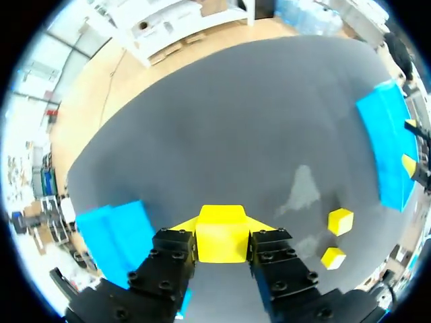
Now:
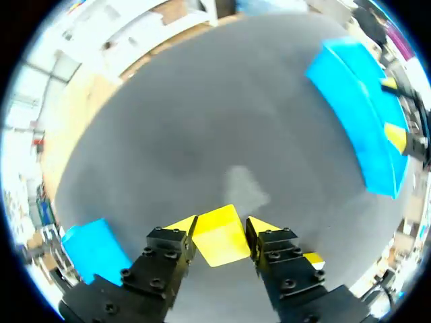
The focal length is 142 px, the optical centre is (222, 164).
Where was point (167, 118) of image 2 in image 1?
[250, 112]
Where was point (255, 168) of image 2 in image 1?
[316, 172]
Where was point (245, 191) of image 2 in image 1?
[306, 189]
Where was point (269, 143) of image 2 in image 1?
[327, 154]
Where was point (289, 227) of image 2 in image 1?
[328, 223]
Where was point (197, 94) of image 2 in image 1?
[279, 99]
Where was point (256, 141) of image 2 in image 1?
[319, 150]
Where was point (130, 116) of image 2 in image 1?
[205, 100]
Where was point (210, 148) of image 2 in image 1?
[287, 149]
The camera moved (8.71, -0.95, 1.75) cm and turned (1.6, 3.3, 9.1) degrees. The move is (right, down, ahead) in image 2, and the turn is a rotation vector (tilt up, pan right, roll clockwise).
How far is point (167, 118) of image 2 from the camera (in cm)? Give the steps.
Match in image 1: (250, 112)
Lens distortion: too large to triangulate
Estimated depth: about 16.6 cm
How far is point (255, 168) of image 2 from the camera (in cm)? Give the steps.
Match in image 1: (316, 172)
Lens distortion: too large to triangulate
Estimated depth: about 16.1 cm
